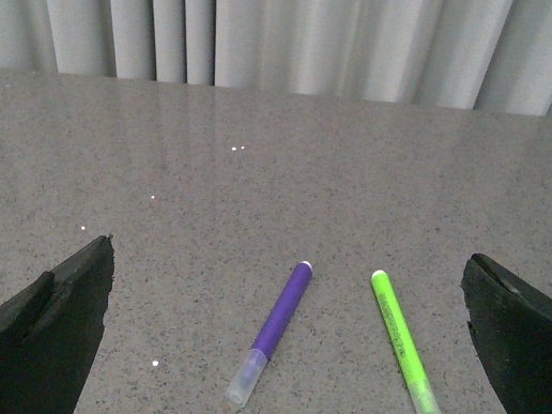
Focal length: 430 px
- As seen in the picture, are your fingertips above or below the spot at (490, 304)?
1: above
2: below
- 1: above
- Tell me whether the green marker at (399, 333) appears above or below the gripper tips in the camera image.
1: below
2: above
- 1: below
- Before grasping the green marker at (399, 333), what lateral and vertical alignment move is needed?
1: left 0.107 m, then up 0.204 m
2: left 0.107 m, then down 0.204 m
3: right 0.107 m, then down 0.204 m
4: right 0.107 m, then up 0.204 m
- 3: right 0.107 m, then down 0.204 m
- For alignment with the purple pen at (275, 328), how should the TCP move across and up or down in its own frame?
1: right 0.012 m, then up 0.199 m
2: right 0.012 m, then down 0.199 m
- 2: right 0.012 m, then down 0.199 m
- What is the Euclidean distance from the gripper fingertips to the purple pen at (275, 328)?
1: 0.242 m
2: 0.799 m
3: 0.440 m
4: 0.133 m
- 1: 0.242 m
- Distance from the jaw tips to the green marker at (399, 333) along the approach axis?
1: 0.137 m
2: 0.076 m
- 1: 0.137 m
